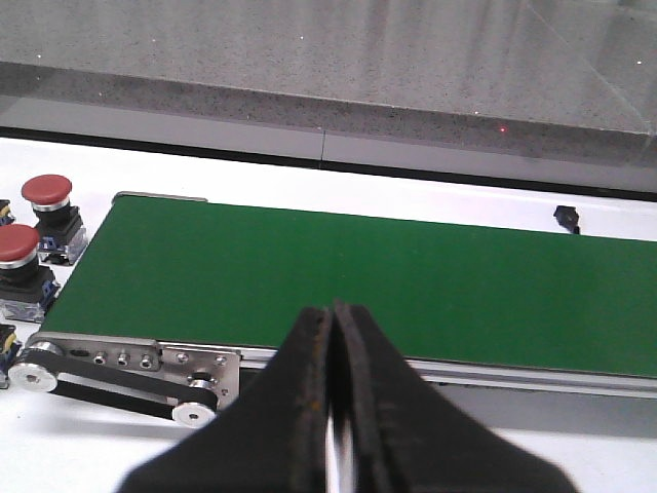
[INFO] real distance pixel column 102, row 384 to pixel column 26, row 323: 13.8 cm
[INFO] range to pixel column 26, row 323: 40.6 cm
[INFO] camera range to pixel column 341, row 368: 10.3 cm
